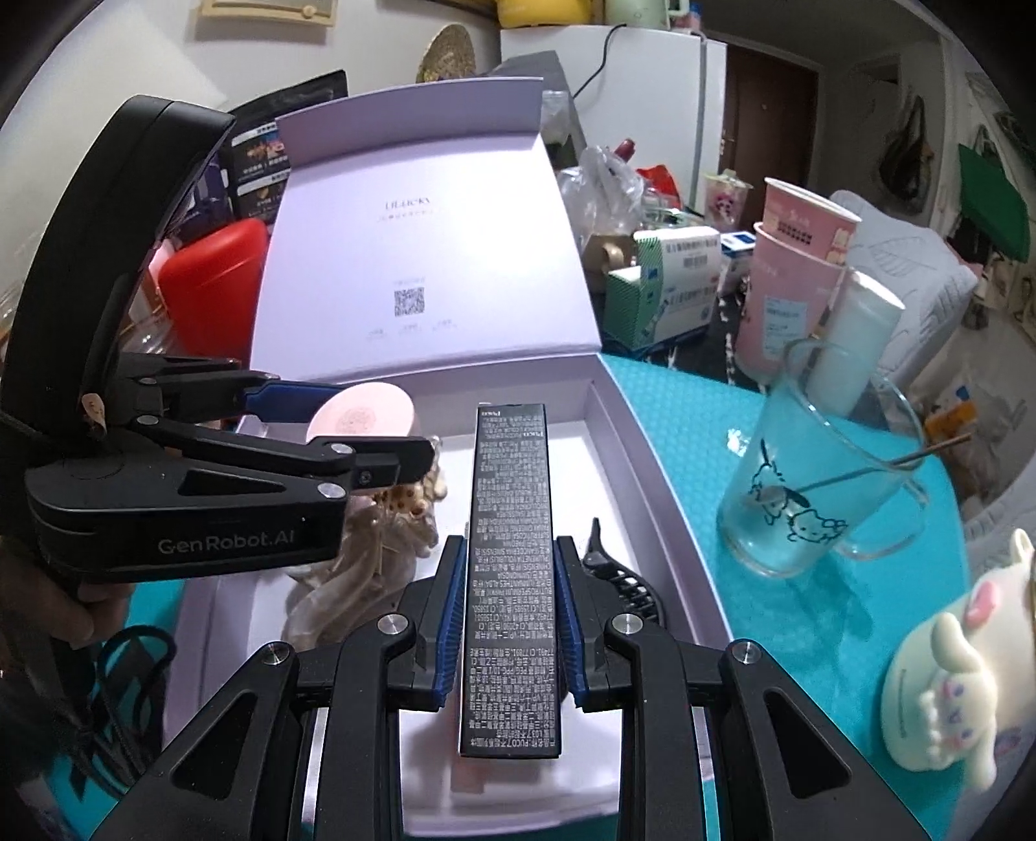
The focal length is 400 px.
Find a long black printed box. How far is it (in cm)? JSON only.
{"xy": [509, 713], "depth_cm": 8.2}
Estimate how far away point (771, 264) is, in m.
0.241
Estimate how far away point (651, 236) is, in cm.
26.7
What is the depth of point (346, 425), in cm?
15.7
